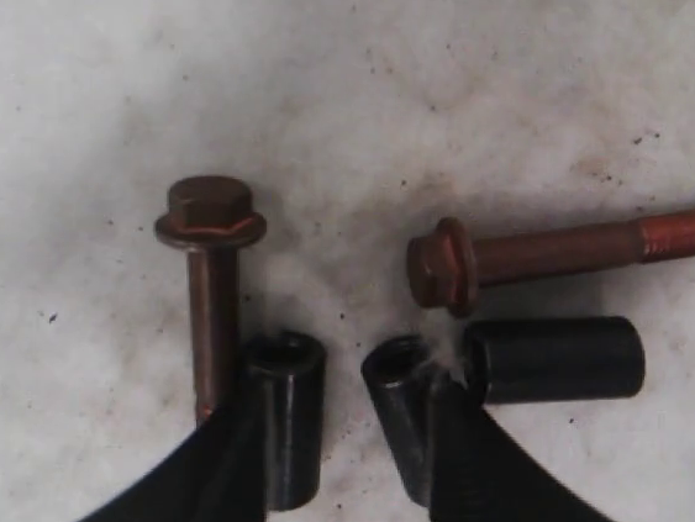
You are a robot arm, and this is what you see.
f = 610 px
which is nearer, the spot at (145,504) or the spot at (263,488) The spot at (145,504)
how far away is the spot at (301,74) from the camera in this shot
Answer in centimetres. Approx. 11.4 centimetres
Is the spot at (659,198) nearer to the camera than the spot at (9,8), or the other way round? The spot at (9,8)
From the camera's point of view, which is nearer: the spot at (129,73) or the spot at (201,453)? The spot at (201,453)
